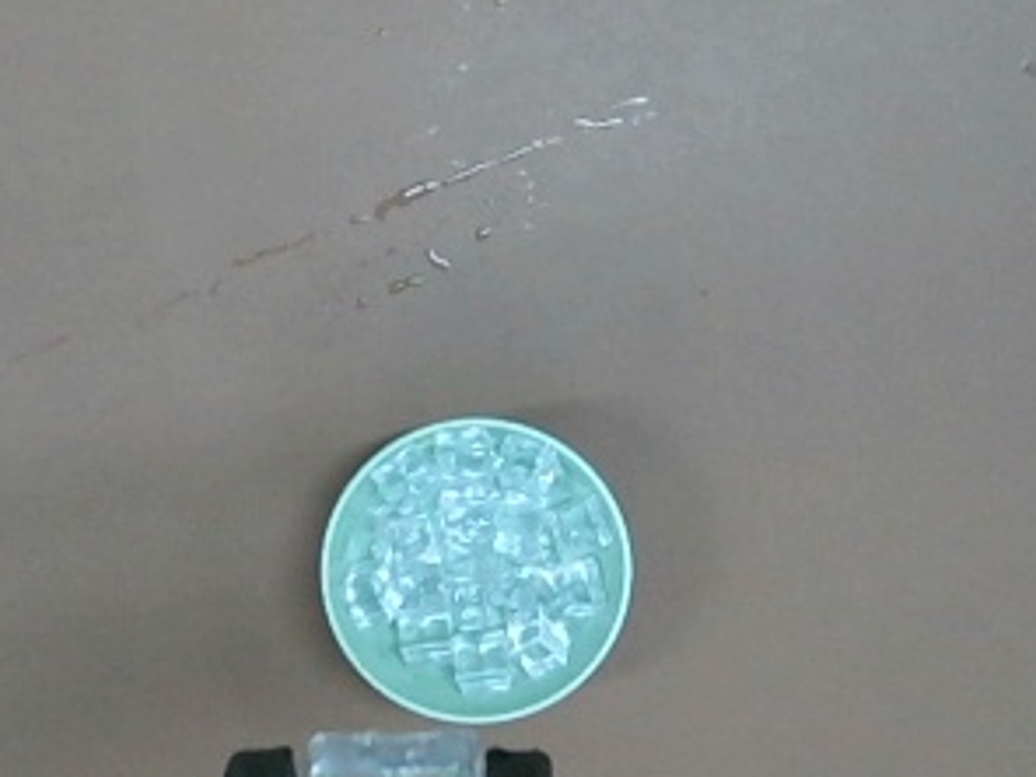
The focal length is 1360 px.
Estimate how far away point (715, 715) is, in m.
0.647
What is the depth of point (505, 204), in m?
0.626
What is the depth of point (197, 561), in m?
0.638
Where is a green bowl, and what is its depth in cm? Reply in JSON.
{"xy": [474, 551], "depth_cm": 60.5}
